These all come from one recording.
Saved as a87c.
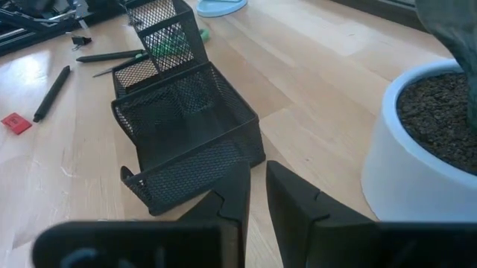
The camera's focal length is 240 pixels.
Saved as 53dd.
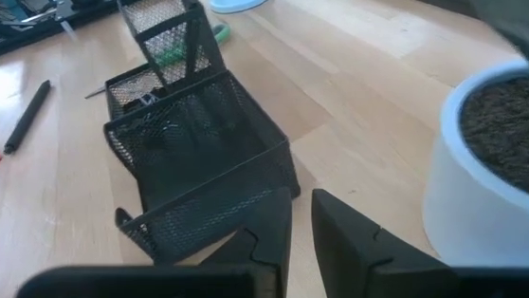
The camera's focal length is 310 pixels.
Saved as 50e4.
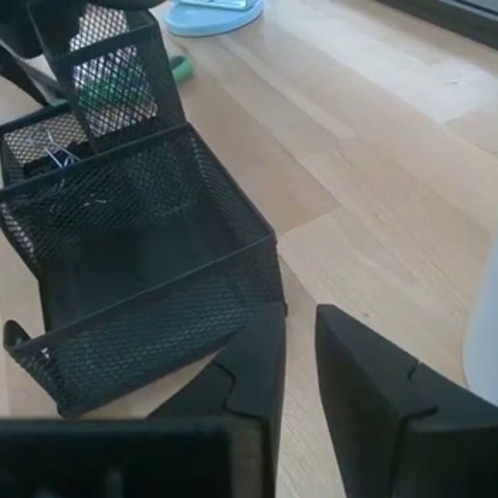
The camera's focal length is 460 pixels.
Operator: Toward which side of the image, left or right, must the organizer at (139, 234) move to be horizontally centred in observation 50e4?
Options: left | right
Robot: right
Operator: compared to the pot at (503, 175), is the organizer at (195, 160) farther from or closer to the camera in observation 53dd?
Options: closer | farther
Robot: farther
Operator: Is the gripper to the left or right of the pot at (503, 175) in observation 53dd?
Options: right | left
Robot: left
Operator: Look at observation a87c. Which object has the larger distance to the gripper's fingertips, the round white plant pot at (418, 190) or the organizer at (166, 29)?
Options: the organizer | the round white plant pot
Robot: the organizer
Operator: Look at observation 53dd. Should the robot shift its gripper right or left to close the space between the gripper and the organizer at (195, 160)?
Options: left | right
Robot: left
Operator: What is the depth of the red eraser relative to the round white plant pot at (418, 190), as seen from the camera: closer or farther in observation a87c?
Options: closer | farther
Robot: farther
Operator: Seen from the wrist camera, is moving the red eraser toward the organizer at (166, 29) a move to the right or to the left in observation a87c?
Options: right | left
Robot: right
